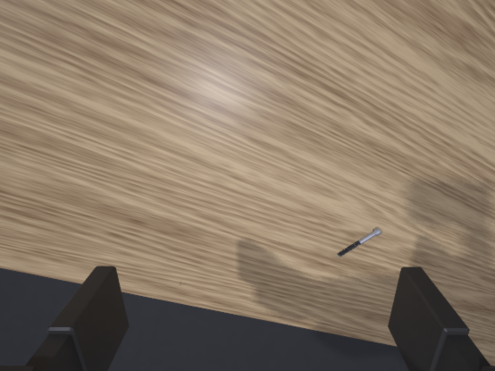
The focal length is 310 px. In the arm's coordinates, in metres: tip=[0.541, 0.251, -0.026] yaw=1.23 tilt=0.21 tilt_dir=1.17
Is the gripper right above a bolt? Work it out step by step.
Bolt: at (360, 241)
Going straight down, the gripper lands at: (231, 204)
Offset right in the image ≈ 0.073 m
Offset up in the image ≈ -0.029 m
Image right, in the arm's axes = (cos(yaw), sin(yaw)) = (cos(1.23), sin(1.23)) = (0.334, 0.942)
Image up, in the arm's axes = (-sin(yaw), cos(yaw)) = (-0.942, 0.334)
Move = offset right * image right + offset up * image up = 0.073 * (0.334, 0.942) + (-0.029) * (-0.942, 0.334) = (0.052, 0.059) m
Goal = tip + move = (0.541, 0.251) + (0.052, 0.059) = (0.593, 0.310) m
Distance to move = sqrt(0.052^2 + 0.059^2) = 0.079 m
Lined up (within 0.02 m)? 0.079 >= 0.02, so no
